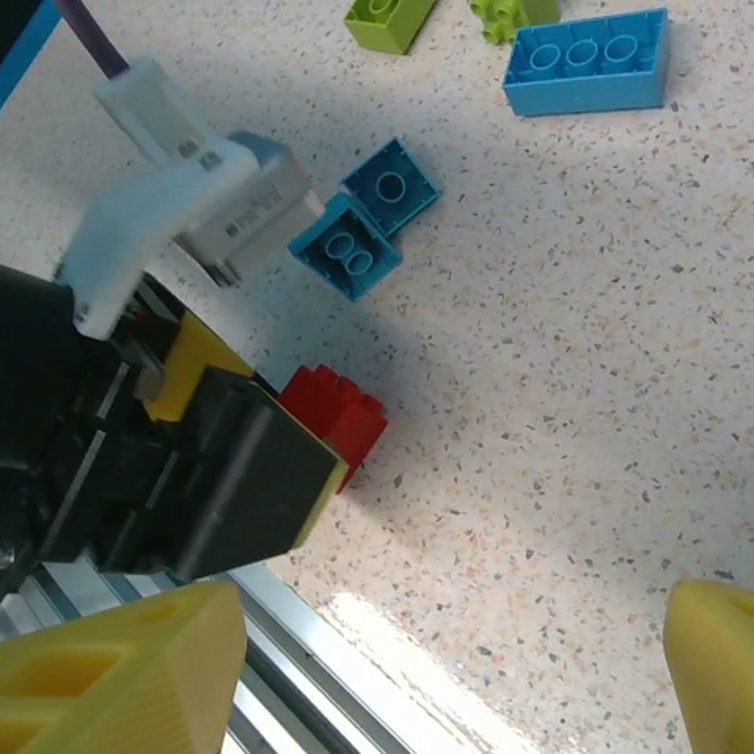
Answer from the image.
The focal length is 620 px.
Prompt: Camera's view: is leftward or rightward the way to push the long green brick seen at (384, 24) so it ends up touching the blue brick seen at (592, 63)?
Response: rightward

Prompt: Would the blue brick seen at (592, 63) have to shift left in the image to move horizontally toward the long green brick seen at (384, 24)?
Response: yes

